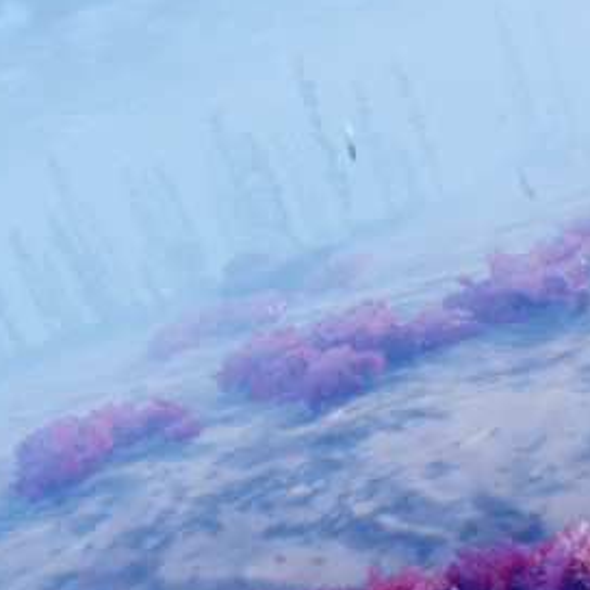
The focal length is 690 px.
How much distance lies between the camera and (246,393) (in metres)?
9.91

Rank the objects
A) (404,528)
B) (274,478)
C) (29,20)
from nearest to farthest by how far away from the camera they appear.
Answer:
1. (404,528)
2. (274,478)
3. (29,20)

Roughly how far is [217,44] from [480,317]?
37193 mm

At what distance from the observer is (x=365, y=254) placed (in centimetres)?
2145

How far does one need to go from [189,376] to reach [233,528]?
8.11m

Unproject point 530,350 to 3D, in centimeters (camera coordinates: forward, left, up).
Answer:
(742, -262, -64)

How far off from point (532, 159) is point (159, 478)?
3633 centimetres

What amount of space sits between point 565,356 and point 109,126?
5240 cm

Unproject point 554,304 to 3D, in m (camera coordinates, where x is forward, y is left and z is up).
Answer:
(8.89, -3.44, -0.16)

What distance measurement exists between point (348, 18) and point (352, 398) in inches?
1735

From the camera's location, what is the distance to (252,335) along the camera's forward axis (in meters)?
11.4

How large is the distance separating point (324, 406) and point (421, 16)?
174ft

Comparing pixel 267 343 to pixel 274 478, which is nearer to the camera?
pixel 274 478

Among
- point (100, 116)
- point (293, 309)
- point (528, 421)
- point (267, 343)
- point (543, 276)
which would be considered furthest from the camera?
point (100, 116)

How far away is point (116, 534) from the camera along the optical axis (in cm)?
676

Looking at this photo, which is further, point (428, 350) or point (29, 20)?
point (29, 20)

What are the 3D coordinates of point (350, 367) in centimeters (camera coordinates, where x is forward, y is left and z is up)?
(877, -74, -97)

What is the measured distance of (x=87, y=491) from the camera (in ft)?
28.2

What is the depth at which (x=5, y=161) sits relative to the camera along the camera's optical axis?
177ft

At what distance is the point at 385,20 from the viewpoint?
171ft

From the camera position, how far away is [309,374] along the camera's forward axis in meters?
8.58

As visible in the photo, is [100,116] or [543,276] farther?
[100,116]

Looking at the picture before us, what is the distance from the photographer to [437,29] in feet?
207
